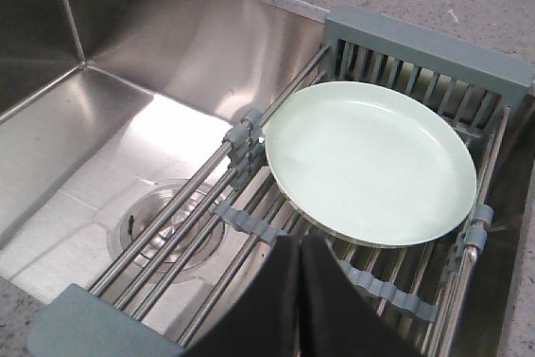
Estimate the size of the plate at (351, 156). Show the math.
True size ≈ 17.1 cm
Edges: (272, 116), (467, 214)
Apparent size = √((467 − 272)² + (214 − 116)²) = 218 px
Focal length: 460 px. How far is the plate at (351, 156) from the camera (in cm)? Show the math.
Distance = focal length × true size ÷ apparent size = 460 × 17.1 ÷ 218 = 36.1 cm
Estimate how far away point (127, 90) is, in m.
0.650
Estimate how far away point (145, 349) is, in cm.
21.9
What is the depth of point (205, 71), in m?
0.572
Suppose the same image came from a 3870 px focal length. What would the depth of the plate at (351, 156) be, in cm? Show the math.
Distance = focal length × true size ÷ apparent size = 3870 × 17.1 ÷ 218 = 303.6 cm
